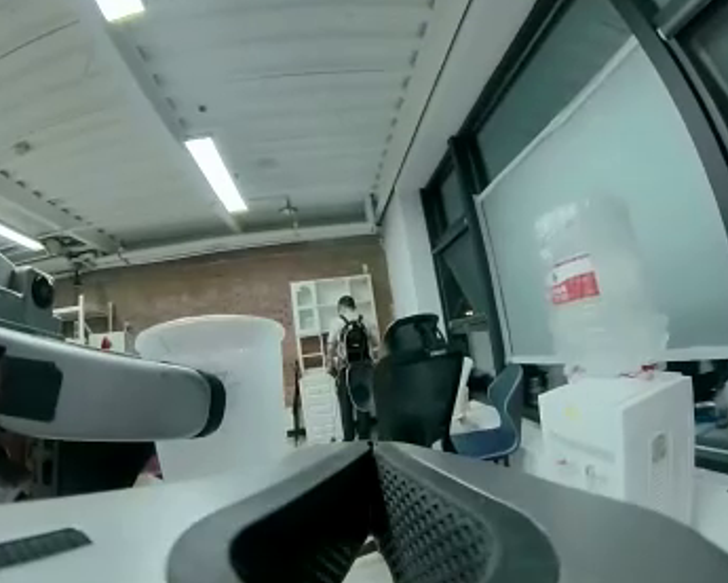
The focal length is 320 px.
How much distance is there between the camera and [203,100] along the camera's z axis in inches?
77.98

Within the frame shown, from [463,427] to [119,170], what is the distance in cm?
347.7

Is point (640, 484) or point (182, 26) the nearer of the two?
point (640, 484)

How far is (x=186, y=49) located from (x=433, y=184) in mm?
2499

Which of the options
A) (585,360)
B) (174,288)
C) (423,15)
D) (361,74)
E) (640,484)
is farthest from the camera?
(174,288)

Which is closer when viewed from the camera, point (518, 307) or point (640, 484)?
point (640, 484)

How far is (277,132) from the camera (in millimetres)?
2516

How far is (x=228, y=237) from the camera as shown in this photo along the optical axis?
3.780m

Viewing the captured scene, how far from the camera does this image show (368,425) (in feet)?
9.800

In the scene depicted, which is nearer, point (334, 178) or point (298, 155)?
point (298, 155)

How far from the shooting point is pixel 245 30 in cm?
151.7

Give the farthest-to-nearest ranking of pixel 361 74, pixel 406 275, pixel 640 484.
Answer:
1. pixel 406 275
2. pixel 361 74
3. pixel 640 484

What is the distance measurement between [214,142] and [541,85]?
2.132 meters

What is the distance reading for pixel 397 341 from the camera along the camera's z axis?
3.776 feet

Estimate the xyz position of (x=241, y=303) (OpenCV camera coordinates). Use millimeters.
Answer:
(-1542, 143, 3881)

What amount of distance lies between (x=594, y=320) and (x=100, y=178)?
12.045 ft

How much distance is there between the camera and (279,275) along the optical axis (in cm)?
398.5

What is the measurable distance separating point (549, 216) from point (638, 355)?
0.399m

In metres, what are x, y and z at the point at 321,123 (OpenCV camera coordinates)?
(-0.365, -1.418, 2.509)

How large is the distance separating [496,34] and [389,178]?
6.467 feet

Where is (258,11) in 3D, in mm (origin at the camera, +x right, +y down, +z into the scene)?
(-605, -1560, 1407)

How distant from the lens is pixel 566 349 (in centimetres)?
72.5

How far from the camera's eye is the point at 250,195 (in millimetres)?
3460
